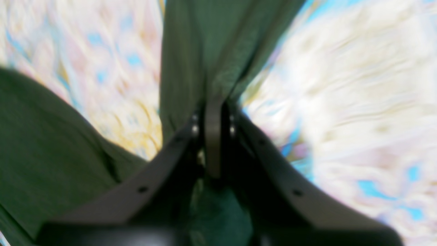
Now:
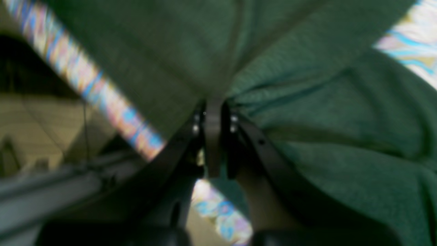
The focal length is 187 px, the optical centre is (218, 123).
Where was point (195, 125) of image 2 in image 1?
on the gripper
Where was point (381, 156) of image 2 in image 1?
out of view
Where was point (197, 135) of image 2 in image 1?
on the gripper
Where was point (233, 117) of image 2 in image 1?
on the gripper
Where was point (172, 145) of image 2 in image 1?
on the gripper
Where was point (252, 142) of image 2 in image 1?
on the gripper
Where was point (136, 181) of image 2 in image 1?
on the gripper
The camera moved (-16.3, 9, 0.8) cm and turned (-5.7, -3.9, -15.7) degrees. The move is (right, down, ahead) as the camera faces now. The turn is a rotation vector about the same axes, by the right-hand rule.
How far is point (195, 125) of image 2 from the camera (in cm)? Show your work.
In image 1: it moves with the camera, so can't triangulate
Depth by eye ~ 9.4 cm
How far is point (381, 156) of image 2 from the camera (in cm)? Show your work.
In image 1: out of view, so can't triangulate
Depth by eye ~ 14.3 cm
